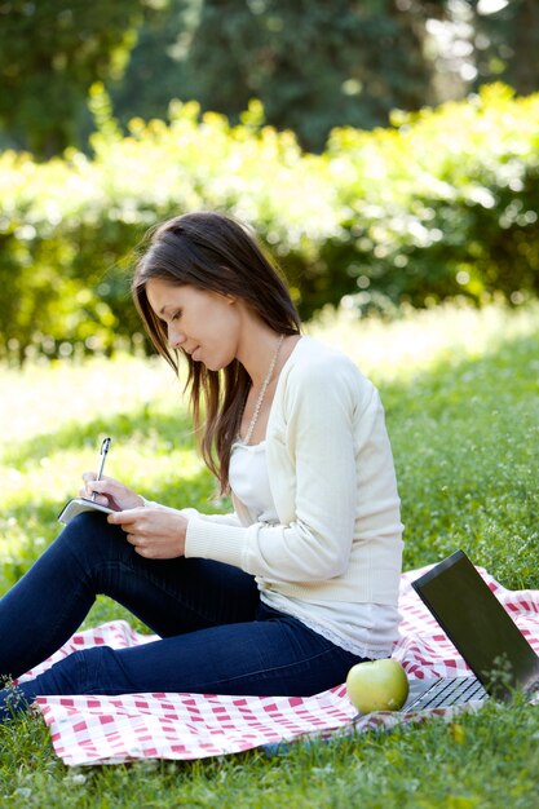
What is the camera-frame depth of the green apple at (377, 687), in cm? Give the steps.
Opposite edges: (345, 686), (409, 686)
True span across the line of sight ≈ 15.5 cm
Span in pixels = 409 - 345 = 64 px
Focal length ≈ 2110 px
Distance from the camera = focal length × true span / span in pixels = 2110 × 15.5 / 64 = 511.0 cm
